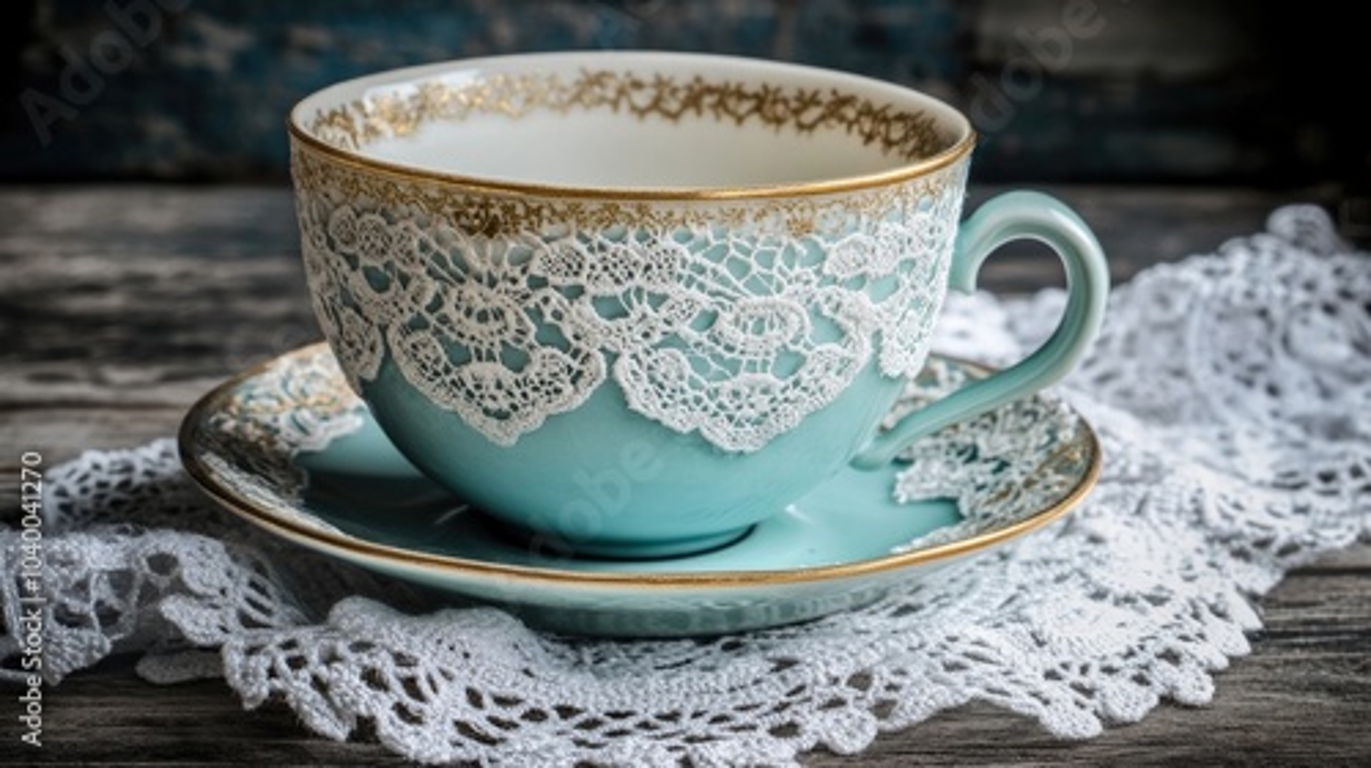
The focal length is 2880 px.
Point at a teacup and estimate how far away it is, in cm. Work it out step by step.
Pixel: (651, 283)
Edge pixels: (305, 267), (1100, 300)
Size in the image = √((1100 − 305)² + (300 − 267)²) = 796 px
Actual size ≈ 11.7 cm
Distance from the camera = focal length × actual size / size in the image = 2880 × 11.7 / 796 = 42.3 cm
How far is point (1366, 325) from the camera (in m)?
0.557
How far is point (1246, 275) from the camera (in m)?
0.566
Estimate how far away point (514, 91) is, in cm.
49.6
